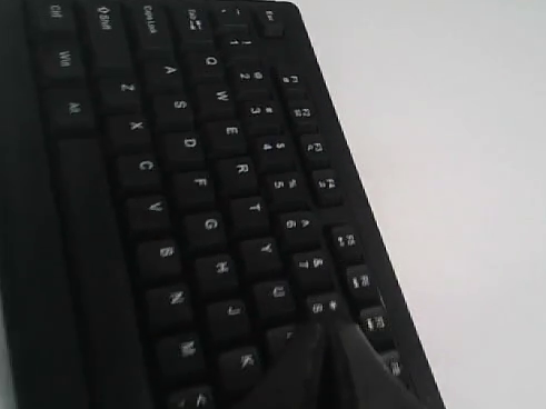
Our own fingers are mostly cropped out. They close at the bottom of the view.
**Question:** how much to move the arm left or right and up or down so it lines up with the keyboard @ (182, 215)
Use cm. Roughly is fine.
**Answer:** 5 centimetres to the left and 1 centimetre up, roughly.

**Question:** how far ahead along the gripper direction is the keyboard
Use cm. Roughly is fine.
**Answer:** I'd say 10 centimetres.

